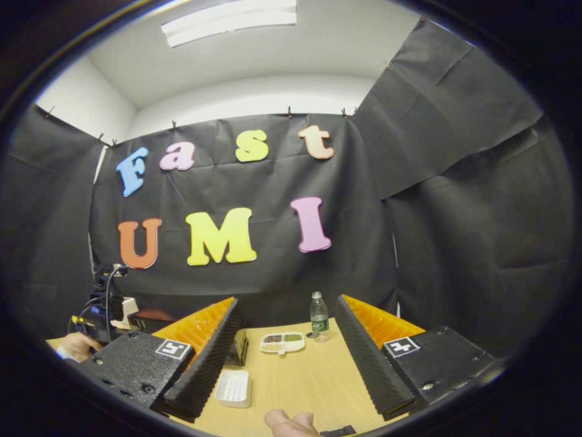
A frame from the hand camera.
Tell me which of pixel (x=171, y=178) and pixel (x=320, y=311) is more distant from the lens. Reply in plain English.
Pixel (x=171, y=178) is the farther one.

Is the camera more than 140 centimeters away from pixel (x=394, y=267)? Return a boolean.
false

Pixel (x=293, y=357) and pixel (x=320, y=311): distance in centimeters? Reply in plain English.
My estimate is 20.5 centimeters.

